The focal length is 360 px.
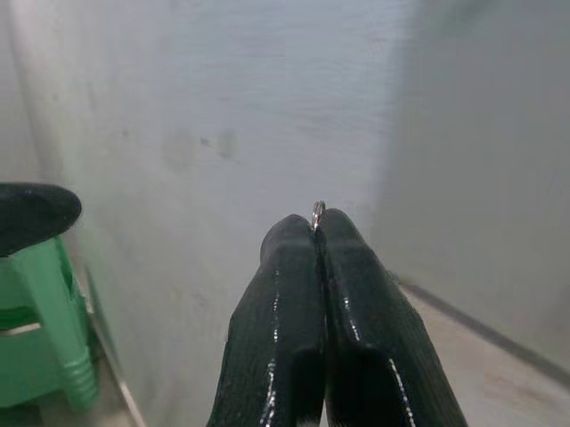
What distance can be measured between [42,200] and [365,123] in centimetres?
13.7

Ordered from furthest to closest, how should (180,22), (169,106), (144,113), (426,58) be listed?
(144,113) → (169,106) → (180,22) → (426,58)

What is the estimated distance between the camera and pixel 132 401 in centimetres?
89.4

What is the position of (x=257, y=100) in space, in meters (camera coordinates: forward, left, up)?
(0.218, 0.016, 0.068)

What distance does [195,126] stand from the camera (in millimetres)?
294

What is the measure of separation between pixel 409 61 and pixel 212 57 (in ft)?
0.515

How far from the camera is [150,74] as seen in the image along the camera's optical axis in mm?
345

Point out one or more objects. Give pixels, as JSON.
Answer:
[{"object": "key ring", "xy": [318, 209]}, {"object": "green stool", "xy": [36, 357]}]

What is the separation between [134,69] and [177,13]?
13.0 cm

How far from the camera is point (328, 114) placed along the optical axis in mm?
174

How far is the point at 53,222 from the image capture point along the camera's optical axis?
14.6 centimetres

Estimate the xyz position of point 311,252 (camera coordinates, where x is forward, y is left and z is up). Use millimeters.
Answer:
(75, -6, -8)

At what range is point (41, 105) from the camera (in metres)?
0.965

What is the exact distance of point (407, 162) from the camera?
0.143 meters

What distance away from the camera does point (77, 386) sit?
0.945 metres

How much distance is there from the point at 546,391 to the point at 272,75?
186 millimetres

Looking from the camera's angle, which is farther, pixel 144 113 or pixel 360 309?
pixel 144 113

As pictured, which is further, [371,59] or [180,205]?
[180,205]
